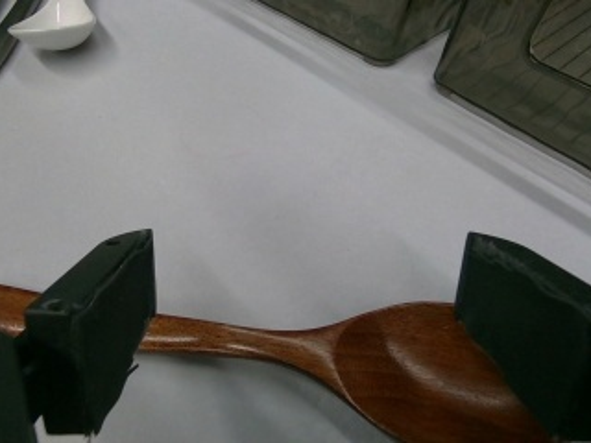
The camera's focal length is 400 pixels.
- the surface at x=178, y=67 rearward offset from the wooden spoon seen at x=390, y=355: 10cm
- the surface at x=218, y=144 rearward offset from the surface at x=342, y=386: 7cm
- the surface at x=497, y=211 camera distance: 16cm
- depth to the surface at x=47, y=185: 16cm
